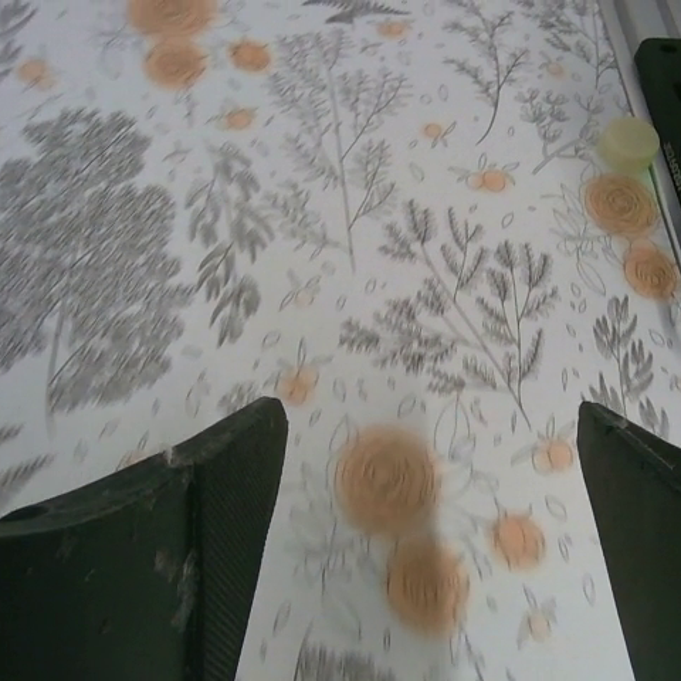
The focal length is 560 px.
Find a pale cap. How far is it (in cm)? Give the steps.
Position in the image: (630, 142)
Opposite edges: (601, 132), (653, 158)
Size in the image = √((653 − 601)² + (158 − 132)²) = 58 px
True size ≈ 3.0 cm
Depth = focal length × true size / size in the image = 560 × 3.0 / 58 = 29.0 cm
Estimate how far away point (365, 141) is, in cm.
28.1
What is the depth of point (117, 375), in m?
0.22
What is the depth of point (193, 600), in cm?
9.4
